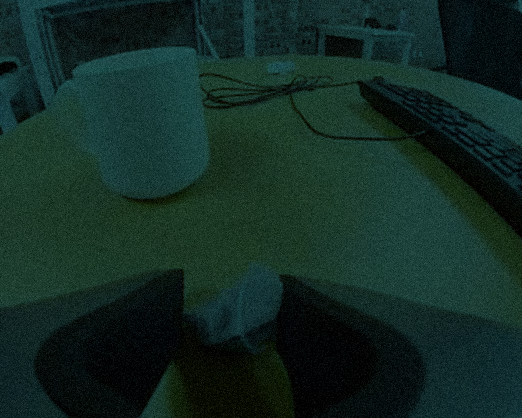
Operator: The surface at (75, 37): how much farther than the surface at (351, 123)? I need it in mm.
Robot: 726
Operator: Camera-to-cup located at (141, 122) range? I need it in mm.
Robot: 123
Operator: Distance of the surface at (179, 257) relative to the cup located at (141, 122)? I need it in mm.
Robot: 78
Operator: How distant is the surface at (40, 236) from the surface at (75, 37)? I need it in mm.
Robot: 1589
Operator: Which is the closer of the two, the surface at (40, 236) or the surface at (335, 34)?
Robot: surface at (40, 236)
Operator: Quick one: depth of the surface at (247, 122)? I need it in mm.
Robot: 263
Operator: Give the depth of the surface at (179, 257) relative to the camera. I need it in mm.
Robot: 132
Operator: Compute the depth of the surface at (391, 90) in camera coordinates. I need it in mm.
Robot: 279
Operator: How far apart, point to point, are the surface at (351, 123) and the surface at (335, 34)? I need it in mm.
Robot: 2090
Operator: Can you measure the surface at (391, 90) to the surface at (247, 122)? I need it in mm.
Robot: 191
